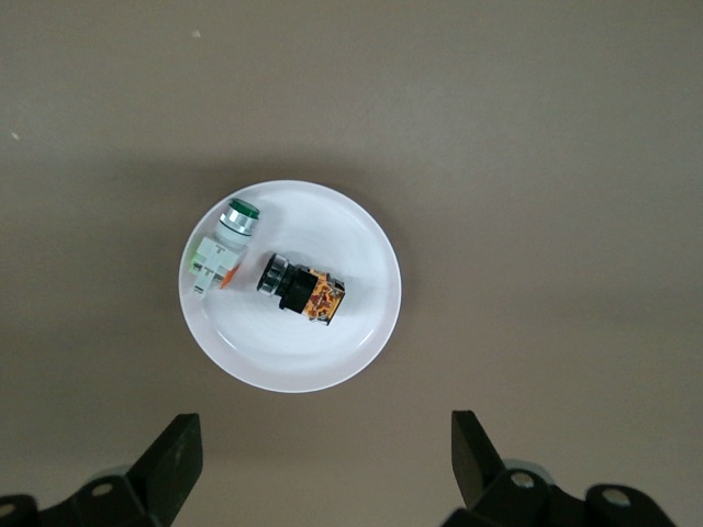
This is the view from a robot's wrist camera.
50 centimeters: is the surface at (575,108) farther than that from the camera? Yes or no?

No

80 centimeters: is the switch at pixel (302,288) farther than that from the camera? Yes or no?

No

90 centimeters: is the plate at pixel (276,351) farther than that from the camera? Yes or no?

No

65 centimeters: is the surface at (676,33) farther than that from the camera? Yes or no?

No

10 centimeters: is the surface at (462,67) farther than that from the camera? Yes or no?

Yes

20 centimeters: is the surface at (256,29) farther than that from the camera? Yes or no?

Yes

